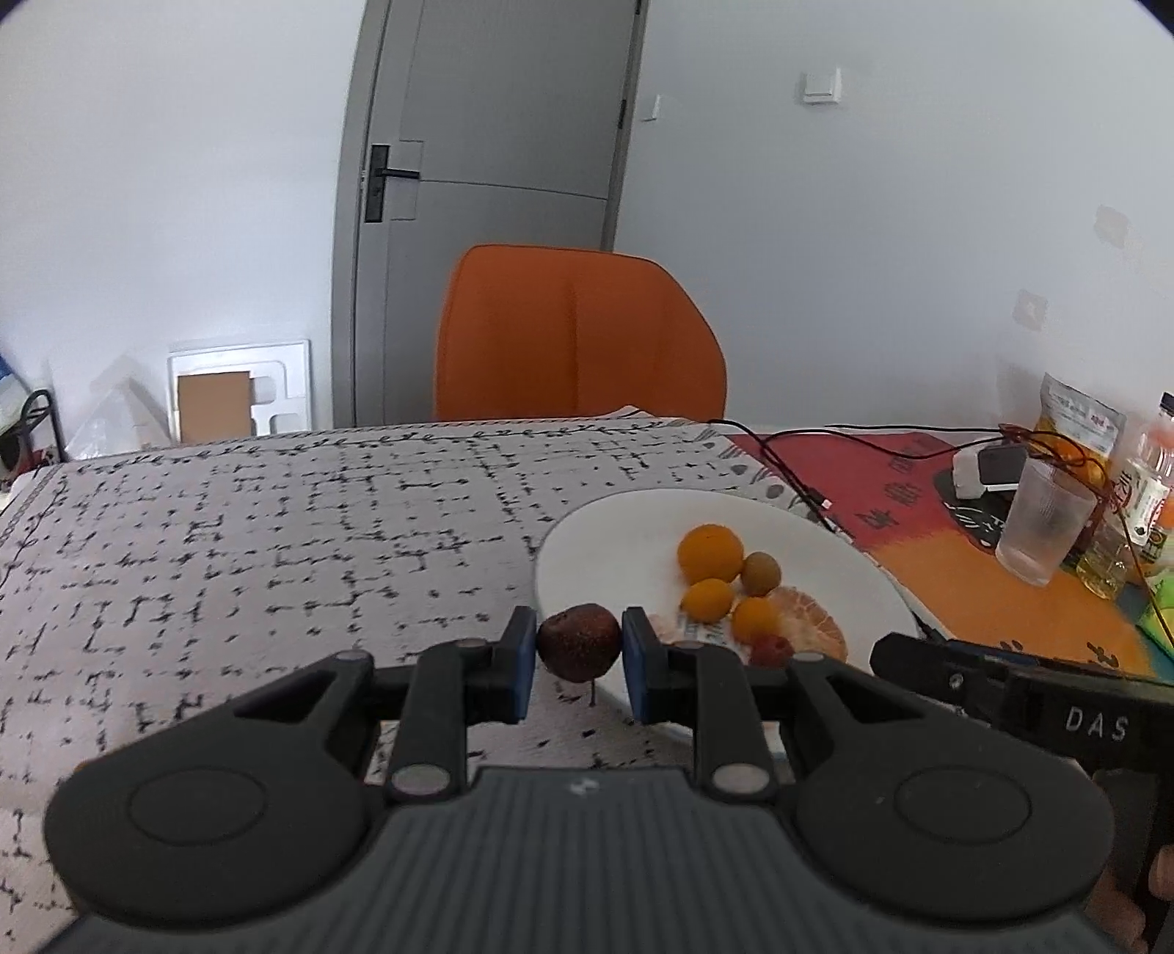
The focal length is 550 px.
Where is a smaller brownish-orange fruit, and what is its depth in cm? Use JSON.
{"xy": [706, 601], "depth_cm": 27.9}
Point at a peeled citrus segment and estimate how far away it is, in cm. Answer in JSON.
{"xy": [808, 624], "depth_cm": 26.6}
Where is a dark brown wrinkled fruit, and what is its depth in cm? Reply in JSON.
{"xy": [580, 641], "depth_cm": 13.0}
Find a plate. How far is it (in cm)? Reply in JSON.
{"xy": [609, 555], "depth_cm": 30.4}
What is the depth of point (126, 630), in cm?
20.2
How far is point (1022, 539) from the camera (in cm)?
39.1
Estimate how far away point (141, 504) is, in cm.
30.2
